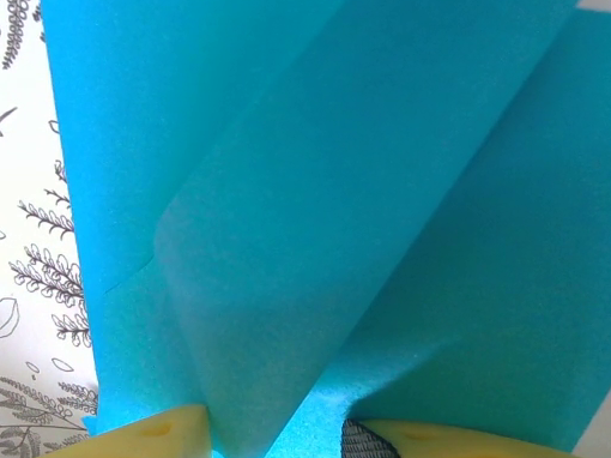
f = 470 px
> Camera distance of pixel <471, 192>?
about 64 mm
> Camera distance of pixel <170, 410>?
about 84 mm
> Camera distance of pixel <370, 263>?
about 72 mm
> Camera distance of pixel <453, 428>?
about 78 mm
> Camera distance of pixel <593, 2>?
about 52 mm
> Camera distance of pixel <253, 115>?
about 70 mm
